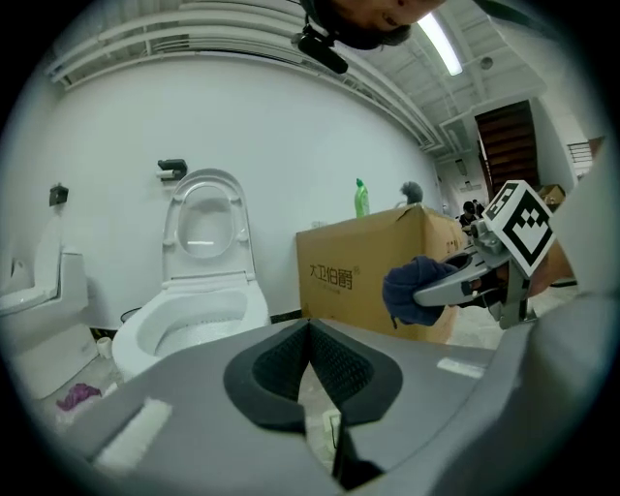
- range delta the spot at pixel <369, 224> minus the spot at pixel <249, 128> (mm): -408
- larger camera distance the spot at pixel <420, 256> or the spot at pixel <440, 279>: spot at pixel <420, 256>
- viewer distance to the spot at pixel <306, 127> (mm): 1071
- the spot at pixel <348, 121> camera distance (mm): 1318
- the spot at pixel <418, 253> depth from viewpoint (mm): 316
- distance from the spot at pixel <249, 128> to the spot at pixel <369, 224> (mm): 1103
